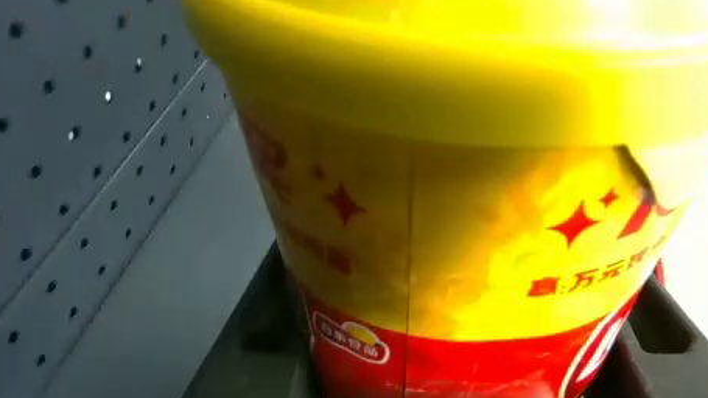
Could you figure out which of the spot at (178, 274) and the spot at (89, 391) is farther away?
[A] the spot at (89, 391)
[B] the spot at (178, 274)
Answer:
[B]
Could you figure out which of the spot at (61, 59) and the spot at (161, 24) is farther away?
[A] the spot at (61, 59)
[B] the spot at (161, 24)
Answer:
[B]
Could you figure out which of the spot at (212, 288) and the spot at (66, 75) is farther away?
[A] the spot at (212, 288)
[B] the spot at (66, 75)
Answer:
[A]
